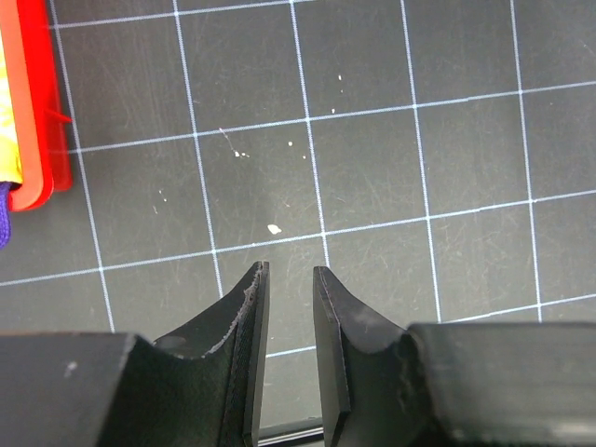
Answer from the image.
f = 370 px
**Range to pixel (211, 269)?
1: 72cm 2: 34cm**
2

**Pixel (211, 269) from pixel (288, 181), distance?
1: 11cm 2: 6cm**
1

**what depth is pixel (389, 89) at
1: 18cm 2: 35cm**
2

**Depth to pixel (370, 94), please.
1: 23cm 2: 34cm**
2

